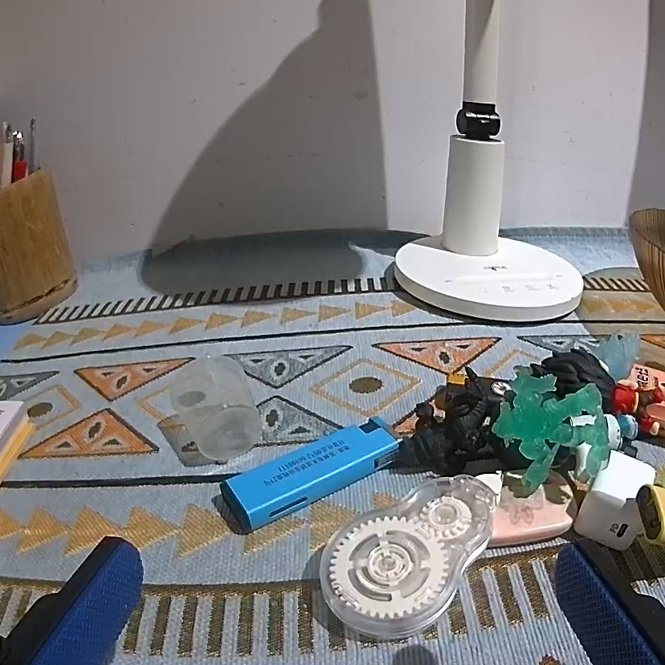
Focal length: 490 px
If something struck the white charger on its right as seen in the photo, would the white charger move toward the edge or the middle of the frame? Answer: the middle
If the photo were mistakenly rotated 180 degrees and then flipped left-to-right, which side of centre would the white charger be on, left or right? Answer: right
